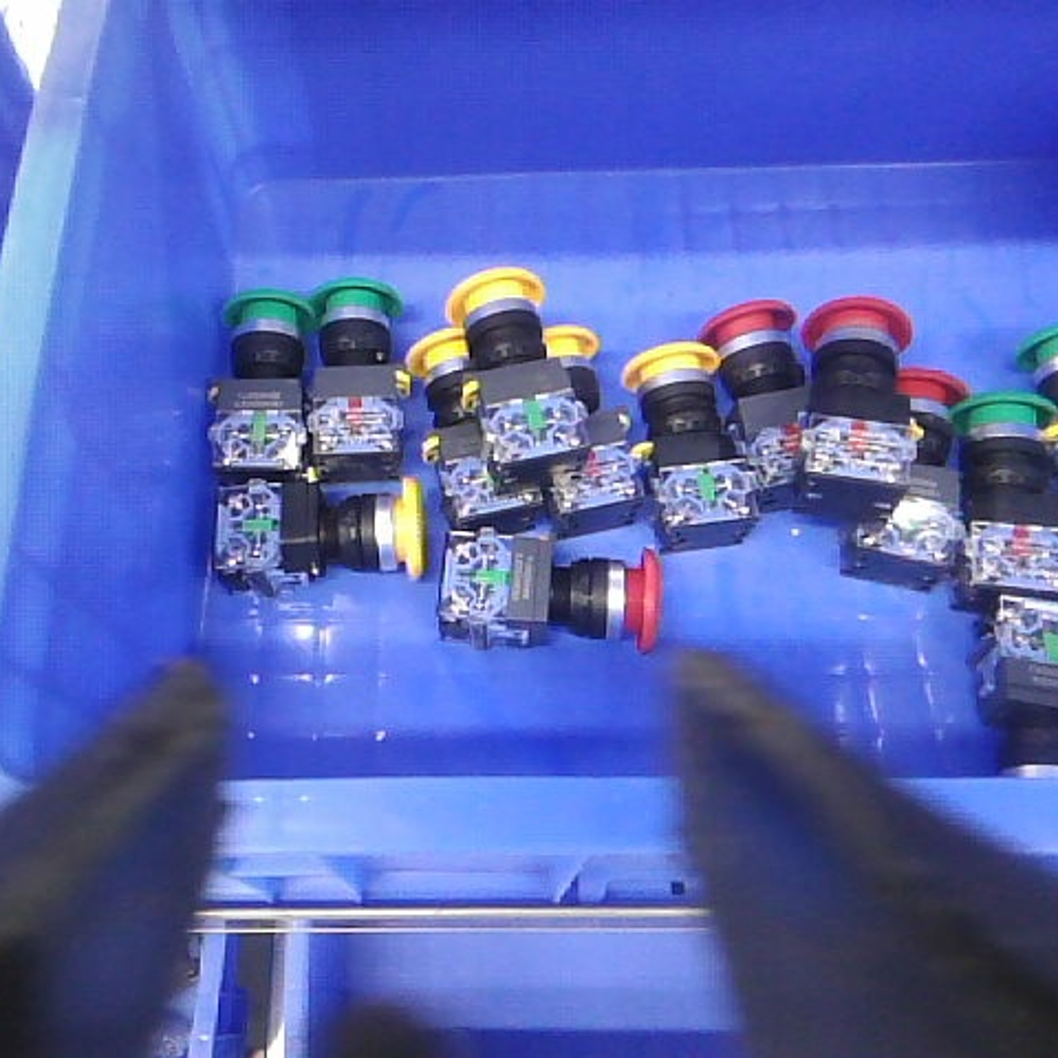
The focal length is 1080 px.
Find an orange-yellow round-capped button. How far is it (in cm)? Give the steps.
Position in the image: (490, 285)
Opposite edges: (446, 304), (540, 280)
Size in pixels = √((540 − 446)² + (304 − 280)²) = 97 px
Actual size ≈ 3.6 cm
Depth = focal length × actual size ÷ size in pixels = 1080 × 3.6 ÷ 97 = 40.1 cm
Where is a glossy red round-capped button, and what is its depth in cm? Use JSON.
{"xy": [858, 309], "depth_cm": 39.5}
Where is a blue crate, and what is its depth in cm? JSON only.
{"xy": [682, 159], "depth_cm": 48.2}
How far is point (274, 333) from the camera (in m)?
0.42
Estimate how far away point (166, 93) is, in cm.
38.1
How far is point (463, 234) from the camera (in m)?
0.48
